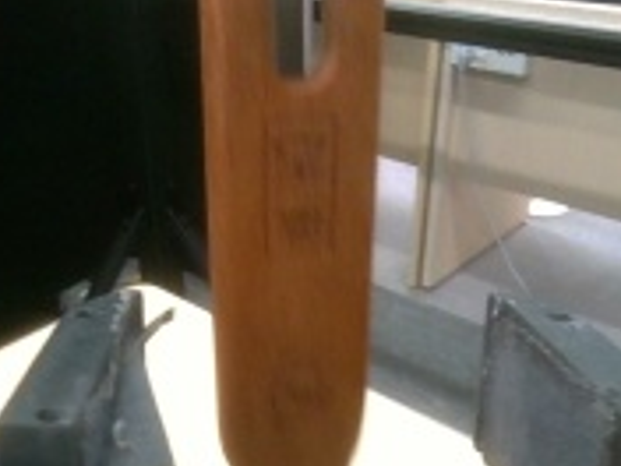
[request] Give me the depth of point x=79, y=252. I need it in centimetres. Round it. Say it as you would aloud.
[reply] One hundred thirty-two centimetres.
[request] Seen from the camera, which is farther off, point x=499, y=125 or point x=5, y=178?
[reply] Point x=499, y=125.
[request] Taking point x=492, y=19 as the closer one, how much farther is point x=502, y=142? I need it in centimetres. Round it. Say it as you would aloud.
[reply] Fifty-two centimetres.
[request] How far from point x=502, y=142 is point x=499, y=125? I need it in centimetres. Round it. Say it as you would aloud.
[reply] Four centimetres.
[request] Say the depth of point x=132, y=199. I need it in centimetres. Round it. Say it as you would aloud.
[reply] One hundred forty-one centimetres.
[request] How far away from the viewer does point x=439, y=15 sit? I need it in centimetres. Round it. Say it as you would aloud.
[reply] One hundred twenty-four centimetres.
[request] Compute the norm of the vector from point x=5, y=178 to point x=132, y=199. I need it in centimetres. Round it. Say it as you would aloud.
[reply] Twenty-nine centimetres.
